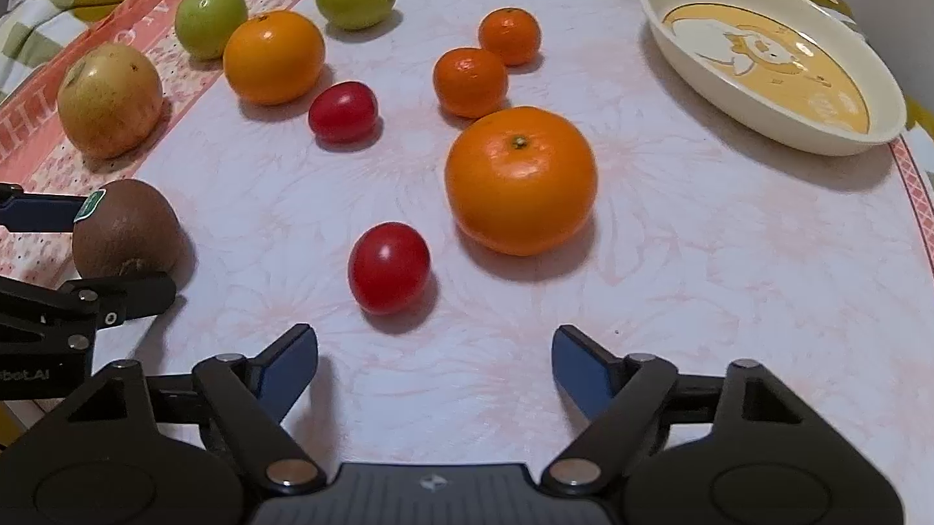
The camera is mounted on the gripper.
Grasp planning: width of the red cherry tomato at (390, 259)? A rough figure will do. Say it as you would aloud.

Twenty-nine millimetres.

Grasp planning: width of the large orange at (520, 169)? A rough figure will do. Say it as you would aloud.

Fifty-five millimetres.

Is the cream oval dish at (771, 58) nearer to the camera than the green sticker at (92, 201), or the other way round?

The green sticker.

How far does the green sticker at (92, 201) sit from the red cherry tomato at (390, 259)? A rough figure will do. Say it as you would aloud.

One hundred thirty-three millimetres.

